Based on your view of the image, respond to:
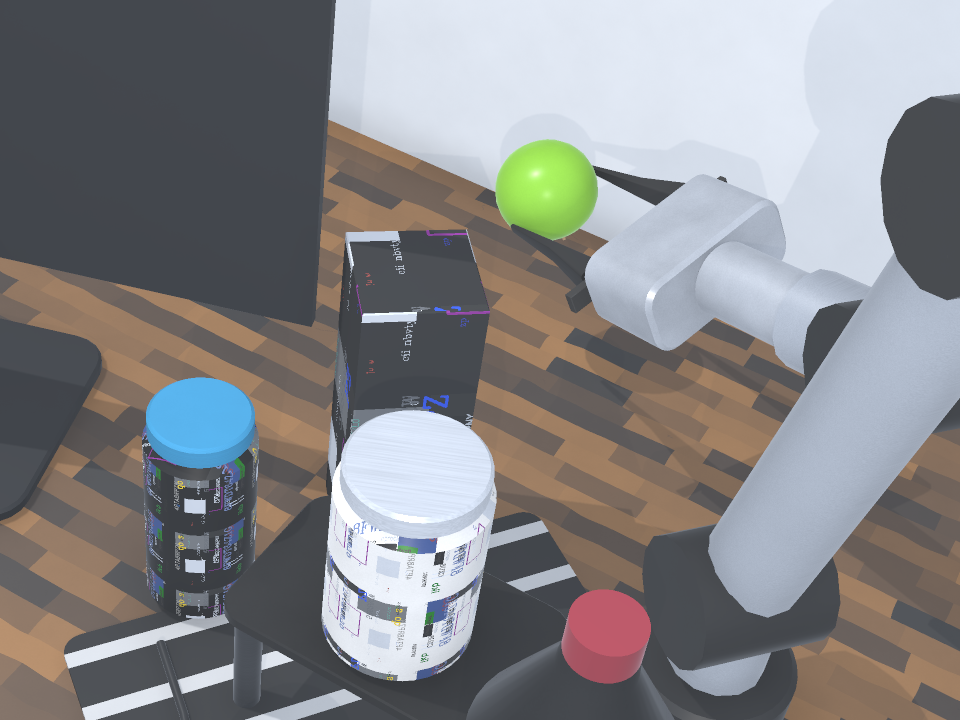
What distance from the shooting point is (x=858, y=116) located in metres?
1.08

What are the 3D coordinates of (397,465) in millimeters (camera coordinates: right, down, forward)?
(-39, 50, 756)

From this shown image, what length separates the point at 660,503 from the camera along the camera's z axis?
104.6 centimetres

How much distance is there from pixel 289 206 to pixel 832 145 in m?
0.43

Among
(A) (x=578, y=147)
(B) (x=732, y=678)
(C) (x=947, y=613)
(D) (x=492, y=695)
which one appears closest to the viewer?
(D) (x=492, y=695)

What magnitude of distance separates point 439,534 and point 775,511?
0.16 m

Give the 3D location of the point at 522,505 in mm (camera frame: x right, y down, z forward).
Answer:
(28, 94, 1030)

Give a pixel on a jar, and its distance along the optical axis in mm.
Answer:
(199, 494), 851 mm

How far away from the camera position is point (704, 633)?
828 mm

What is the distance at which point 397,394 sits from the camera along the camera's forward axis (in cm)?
87.5

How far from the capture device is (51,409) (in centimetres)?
102.9

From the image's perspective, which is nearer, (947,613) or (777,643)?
(777,643)

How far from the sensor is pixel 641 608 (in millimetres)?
575

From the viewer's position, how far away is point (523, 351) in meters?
1.14

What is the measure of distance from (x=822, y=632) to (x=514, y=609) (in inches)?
6.58

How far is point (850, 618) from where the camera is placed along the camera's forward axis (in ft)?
3.26

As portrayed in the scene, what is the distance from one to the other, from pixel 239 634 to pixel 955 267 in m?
0.44

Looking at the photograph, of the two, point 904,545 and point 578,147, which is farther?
point 578,147
